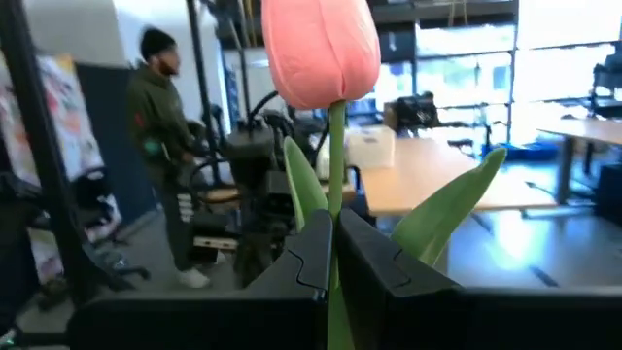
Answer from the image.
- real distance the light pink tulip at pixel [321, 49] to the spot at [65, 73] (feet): 11.1
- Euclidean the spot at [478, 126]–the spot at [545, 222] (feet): 5.7
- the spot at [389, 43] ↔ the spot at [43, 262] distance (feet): 15.0
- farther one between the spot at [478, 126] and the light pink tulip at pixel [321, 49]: spot at [478, 126]
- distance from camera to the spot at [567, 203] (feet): 10.0
